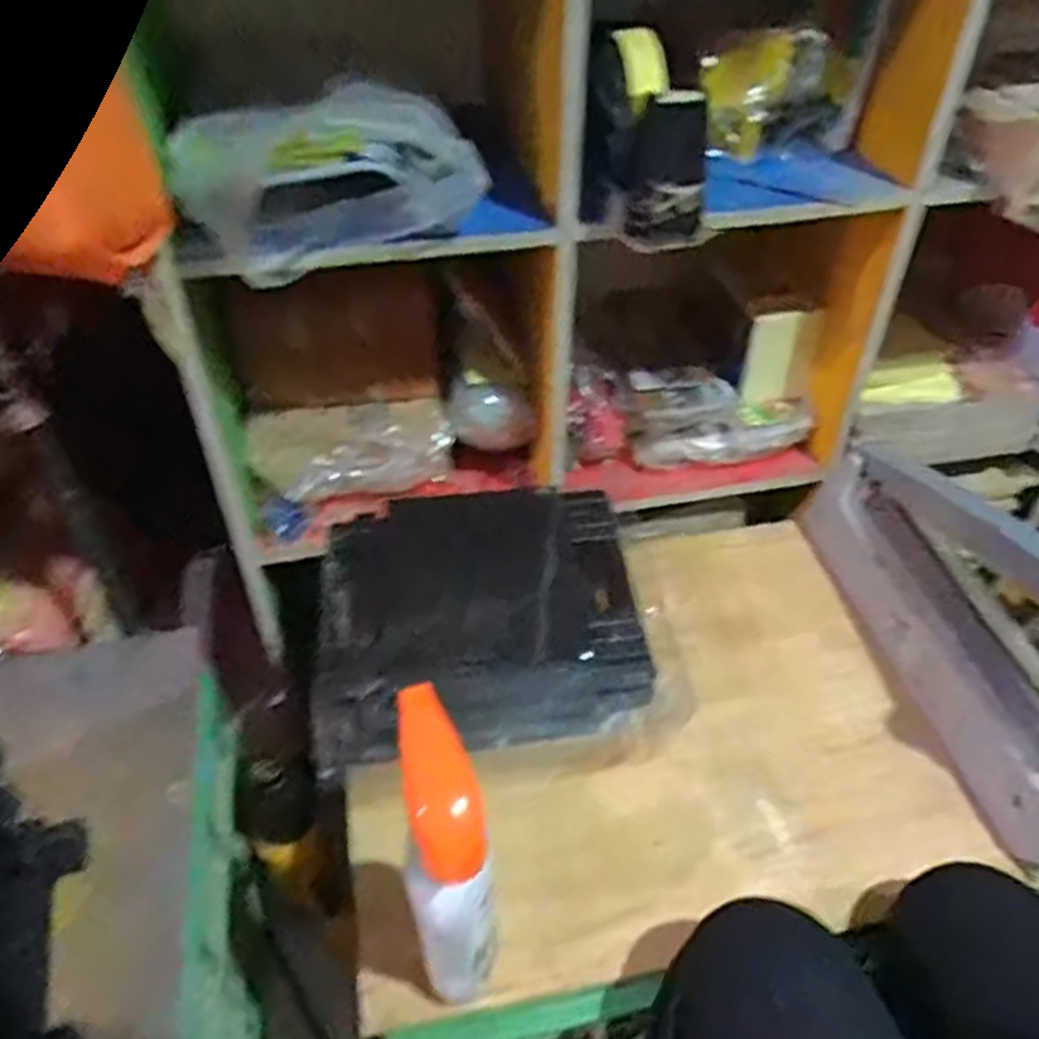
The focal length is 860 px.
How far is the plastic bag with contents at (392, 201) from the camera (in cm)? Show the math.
Edge pixels: (177, 253), (490, 174)
Real size ≈ 22.7 cm
Size in pixels = √((490 - 177)² + (253 - 174)²) = 323 px
Depth = focal length · real size / size in pixels = 860 · 22.7 / 323 = 60.4 cm
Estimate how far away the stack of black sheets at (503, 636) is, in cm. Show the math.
Edge pixels: (314, 664), (655, 664)
Real size ≈ 28.3 cm
Size in pixels = 655 - 314 = 341 px
Depth = focal length · real size / size in pixels = 860 · 28.3 / 341 = 71.4 cm
